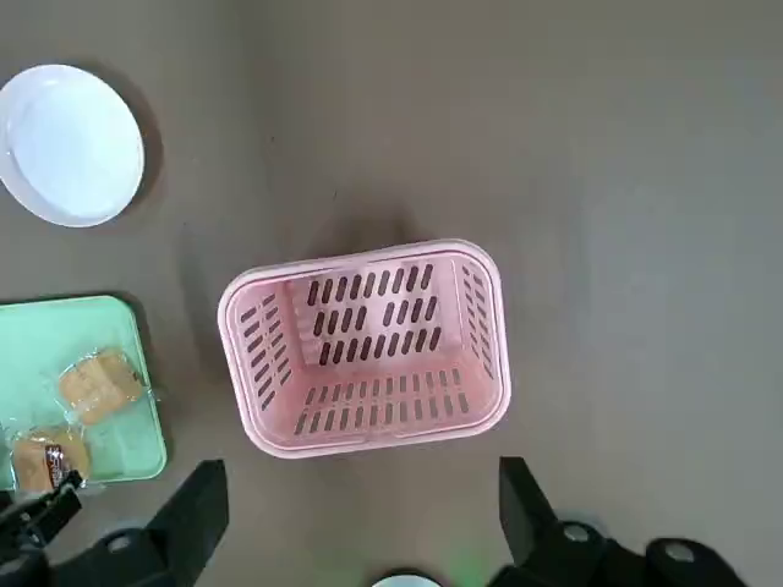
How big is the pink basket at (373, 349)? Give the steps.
Physical size ≈ 27.4 cm
Edges: (231, 372), (504, 330)
Apparent size = sqrt((504 - 231)^2 + (372 - 330)^2) = 276 px
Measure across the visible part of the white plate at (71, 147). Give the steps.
Physical size ≈ 18.5 cm
Edges: (72, 67), (72, 226)
Apparent size = 226 - 67 = 159 px
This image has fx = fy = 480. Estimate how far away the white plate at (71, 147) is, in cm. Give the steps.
Depth = focal length * physical size / apparent size = 480 * 18.5 / 159 = 55.8 cm
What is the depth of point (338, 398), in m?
0.58
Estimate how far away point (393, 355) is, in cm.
62.5
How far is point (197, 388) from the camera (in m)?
0.64
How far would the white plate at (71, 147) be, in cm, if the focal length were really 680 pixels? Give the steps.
Depth = focal length * physical size / apparent size = 680 * 18.5 / 159 = 79.1 cm
